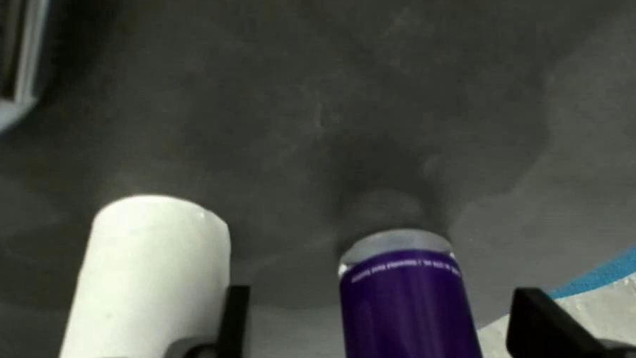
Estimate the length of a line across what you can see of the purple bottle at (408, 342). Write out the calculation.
True size ≈ 4.8 cm
Edge pixels: (345, 349), (477, 336)
Apparent size = √((477 - 345)² + (349 - 336)²) = 133 px
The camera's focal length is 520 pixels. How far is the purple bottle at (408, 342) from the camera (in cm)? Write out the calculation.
Depth = focal length × true size / apparent size = 520 × 4.8 / 133 = 18.8 cm
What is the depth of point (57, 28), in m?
0.118
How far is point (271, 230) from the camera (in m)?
0.207
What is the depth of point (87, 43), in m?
0.135
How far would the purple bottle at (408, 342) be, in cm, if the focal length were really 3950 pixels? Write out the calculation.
Depth = focal length × true size / apparent size = 3950 × 4.8 / 133 = 142.6 cm
